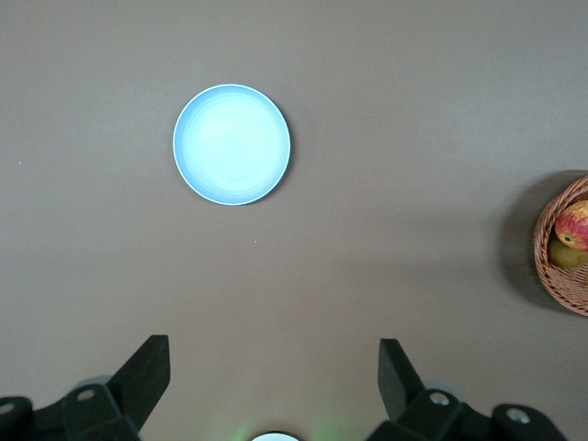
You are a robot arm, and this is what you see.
Where along the depth axis is point column 446, row 79, counting from the camera? I need it in centimeters.
58.3 cm
Let me know the depth of point column 143, row 290. I need it in centimeters.
67.0 cm
Camera-to-point column 12, row 118 range? I need it in centimeters.
62.9 cm
How much distance separates the camera from point column 127, row 152? I need it in centimeters.
62.9 cm
Tell me the distance from the viewpoint to point column 497, row 269. I need it in centimeters.
63.0 cm
Point column 143, row 290 and point column 497, row 269: distance? I need it in centimeters.
64.9 cm
Less than 30 cm between the lens and point column 114, row 16?
Nope
